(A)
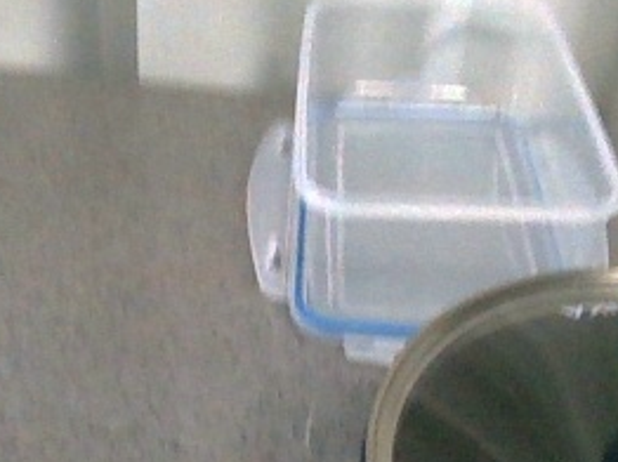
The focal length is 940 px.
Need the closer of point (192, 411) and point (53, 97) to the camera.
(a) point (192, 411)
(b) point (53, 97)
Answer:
a
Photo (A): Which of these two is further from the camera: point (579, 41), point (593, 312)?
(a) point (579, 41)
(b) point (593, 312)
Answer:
a
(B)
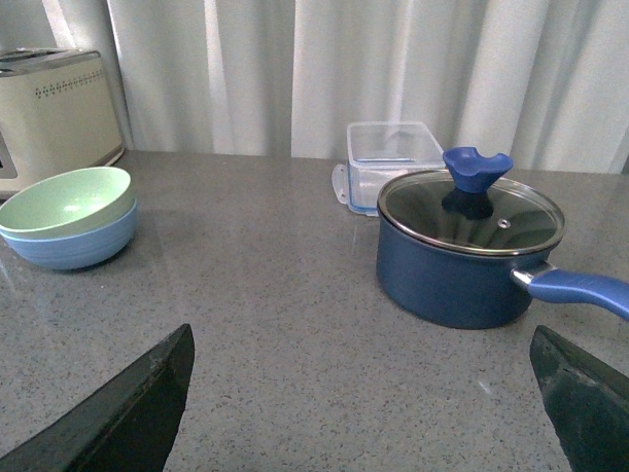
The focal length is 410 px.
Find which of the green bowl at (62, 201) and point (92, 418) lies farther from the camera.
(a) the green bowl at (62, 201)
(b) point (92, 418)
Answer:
a
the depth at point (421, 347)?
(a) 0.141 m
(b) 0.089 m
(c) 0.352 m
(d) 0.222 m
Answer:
c
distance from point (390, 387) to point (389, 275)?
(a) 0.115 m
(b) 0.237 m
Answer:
a
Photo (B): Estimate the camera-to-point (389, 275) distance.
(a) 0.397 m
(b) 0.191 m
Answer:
a
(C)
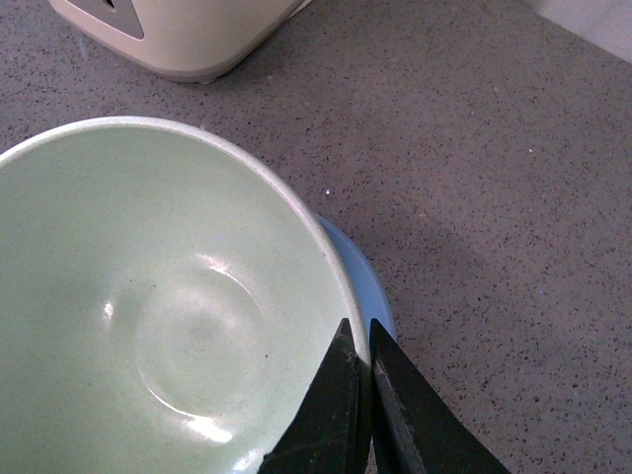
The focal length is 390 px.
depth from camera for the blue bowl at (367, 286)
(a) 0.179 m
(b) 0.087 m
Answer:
a
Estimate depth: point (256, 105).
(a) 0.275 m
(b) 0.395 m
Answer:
a
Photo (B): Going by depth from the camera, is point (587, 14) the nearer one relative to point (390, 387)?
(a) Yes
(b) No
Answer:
b
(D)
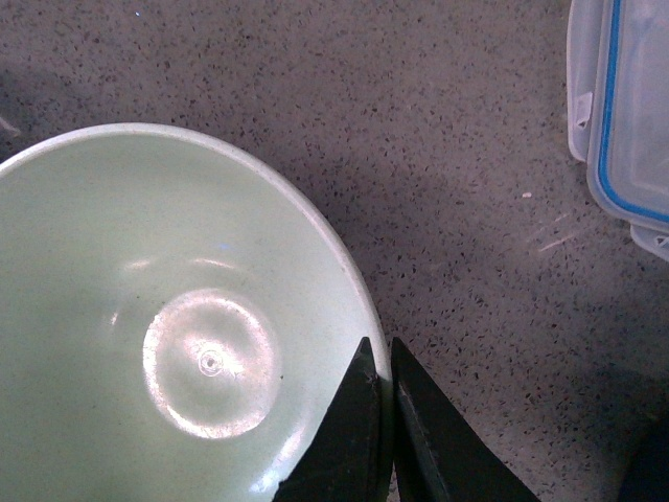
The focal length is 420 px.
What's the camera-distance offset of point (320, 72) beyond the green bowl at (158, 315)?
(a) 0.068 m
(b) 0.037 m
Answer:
a
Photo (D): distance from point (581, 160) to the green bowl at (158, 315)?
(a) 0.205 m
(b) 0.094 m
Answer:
a
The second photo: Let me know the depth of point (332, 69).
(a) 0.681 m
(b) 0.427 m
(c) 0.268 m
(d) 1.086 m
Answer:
a
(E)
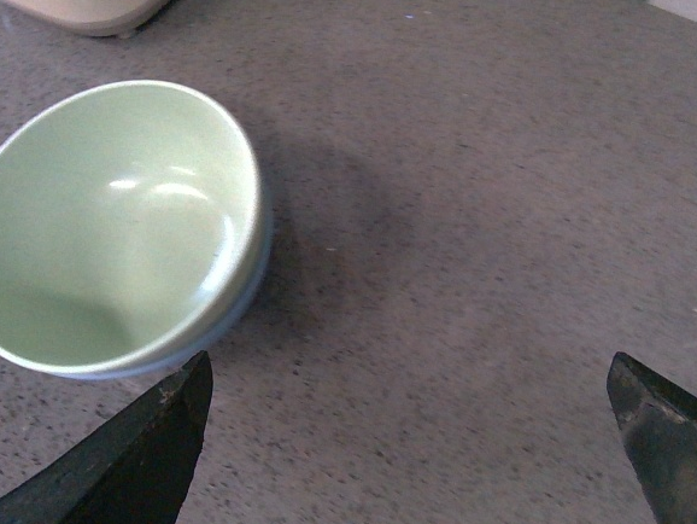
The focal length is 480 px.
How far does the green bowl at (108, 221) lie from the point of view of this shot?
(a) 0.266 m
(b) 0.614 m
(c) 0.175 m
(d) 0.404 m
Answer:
a
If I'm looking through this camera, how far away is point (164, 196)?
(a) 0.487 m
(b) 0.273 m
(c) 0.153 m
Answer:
b
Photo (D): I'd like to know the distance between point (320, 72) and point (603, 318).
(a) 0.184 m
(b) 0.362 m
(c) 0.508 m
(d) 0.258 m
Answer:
a
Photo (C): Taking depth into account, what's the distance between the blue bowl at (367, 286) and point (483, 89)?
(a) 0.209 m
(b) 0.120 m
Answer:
a
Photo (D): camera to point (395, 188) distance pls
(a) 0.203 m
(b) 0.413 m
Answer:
a
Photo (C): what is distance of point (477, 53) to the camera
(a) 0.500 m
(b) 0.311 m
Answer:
b
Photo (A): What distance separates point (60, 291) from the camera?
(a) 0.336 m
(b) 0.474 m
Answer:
b
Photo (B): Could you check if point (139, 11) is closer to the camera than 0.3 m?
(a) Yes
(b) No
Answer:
b
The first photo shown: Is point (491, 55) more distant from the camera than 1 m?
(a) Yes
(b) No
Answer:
b
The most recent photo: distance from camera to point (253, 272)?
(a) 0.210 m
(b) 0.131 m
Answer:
a
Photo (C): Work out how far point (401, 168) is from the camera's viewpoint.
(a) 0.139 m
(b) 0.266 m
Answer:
b
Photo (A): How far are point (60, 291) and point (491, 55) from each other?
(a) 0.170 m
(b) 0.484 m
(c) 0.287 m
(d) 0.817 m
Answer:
c
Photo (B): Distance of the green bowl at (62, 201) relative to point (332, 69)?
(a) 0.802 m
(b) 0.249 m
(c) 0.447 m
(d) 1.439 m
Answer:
c
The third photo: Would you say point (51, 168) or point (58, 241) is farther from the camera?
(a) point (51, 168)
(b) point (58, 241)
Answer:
b
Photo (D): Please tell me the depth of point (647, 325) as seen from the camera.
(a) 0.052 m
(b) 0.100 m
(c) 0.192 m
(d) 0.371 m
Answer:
c
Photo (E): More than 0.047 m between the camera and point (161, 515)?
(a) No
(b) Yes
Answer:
b
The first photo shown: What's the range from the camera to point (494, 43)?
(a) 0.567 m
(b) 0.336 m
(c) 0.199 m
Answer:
a
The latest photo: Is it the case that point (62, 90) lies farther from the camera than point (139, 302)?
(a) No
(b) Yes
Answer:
b
